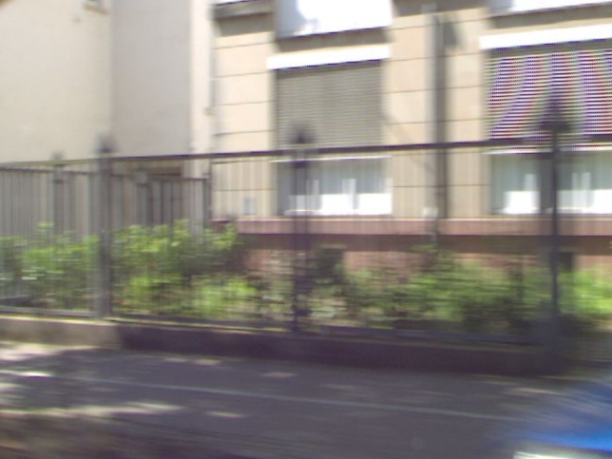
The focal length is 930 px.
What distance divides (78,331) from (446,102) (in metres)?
6.95

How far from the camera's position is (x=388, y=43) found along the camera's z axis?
1496 centimetres

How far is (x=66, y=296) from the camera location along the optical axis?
11.2m

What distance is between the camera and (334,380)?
25.9ft

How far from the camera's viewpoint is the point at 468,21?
1429cm

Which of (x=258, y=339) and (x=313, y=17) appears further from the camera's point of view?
(x=313, y=17)

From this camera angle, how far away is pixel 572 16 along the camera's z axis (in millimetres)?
13565

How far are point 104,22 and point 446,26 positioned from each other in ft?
43.3

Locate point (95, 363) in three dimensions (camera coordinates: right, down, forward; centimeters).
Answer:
(-202, 124, 894)

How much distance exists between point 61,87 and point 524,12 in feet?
44.6

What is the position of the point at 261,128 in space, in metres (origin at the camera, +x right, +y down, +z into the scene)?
(-0.77, -1.68, 16.08)

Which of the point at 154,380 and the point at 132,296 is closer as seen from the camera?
the point at 154,380

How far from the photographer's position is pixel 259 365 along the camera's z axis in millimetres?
8779

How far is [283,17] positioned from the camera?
16.1 metres

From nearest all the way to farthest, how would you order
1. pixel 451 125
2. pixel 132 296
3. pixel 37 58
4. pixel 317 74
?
1. pixel 132 296
2. pixel 451 125
3. pixel 317 74
4. pixel 37 58

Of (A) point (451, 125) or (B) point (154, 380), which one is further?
(A) point (451, 125)

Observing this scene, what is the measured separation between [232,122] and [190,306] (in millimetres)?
6663

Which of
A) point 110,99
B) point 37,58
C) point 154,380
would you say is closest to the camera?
point 154,380

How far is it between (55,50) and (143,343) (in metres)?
15.3

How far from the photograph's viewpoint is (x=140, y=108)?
2484 centimetres

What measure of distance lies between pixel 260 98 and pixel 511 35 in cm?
445

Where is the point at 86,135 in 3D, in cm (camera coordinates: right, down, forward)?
(-575, -238, 2436)

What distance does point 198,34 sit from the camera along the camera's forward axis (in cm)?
2419
